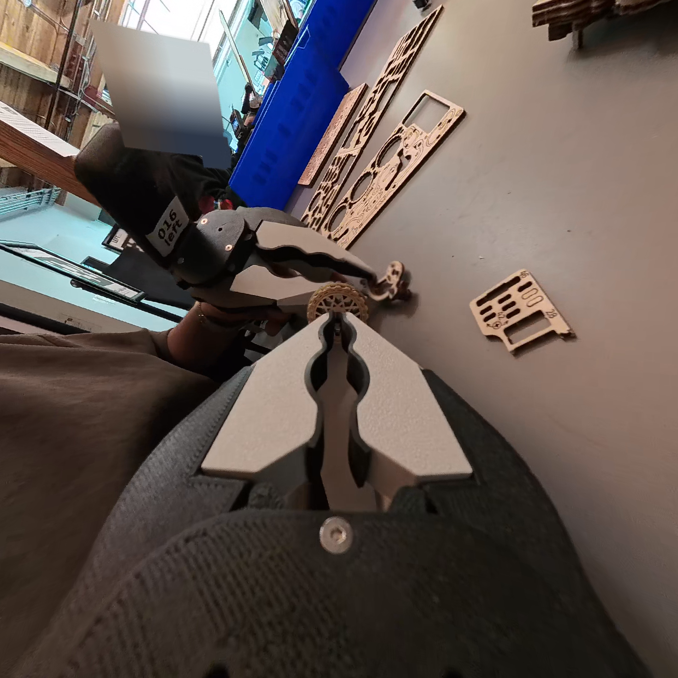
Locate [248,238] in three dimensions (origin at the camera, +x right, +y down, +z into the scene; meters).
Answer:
(-0.072, -0.080, 0.225)

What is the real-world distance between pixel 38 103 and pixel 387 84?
241.87 inches

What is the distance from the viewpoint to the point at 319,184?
44.6cm

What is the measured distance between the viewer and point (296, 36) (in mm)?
787

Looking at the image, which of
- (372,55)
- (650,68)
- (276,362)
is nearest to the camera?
(276,362)

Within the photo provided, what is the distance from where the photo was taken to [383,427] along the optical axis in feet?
0.243

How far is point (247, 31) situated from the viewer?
4.491m

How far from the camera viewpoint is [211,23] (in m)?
4.415

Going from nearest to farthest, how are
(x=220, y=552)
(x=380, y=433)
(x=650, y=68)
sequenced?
(x=220, y=552), (x=380, y=433), (x=650, y=68)

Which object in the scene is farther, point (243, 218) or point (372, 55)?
point (372, 55)

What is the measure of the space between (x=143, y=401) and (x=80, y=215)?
21.875 ft

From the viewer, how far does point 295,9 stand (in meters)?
3.861

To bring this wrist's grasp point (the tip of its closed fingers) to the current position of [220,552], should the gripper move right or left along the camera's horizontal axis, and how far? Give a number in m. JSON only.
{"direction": "left", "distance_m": 0.020}

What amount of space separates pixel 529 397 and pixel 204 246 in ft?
0.773

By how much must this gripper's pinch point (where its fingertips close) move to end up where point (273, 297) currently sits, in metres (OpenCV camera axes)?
(-0.047, -0.015, 0.050)

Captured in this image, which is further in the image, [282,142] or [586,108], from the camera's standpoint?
[282,142]

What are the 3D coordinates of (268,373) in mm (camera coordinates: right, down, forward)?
(-23, 11, 92)

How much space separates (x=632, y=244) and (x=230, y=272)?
22.2 centimetres

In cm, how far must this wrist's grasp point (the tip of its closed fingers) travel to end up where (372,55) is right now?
56.9

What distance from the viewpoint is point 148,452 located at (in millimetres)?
209

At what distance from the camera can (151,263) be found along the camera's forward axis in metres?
1.390

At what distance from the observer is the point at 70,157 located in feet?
4.605

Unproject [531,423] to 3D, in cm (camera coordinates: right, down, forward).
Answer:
(7.2, 3.2, 10.6)

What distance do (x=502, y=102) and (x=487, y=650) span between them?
25.7 centimetres

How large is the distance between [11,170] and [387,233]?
6388mm

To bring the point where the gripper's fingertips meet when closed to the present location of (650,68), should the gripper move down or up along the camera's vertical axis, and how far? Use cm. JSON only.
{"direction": "up", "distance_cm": 9.9}

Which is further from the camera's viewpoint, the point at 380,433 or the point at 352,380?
the point at 352,380
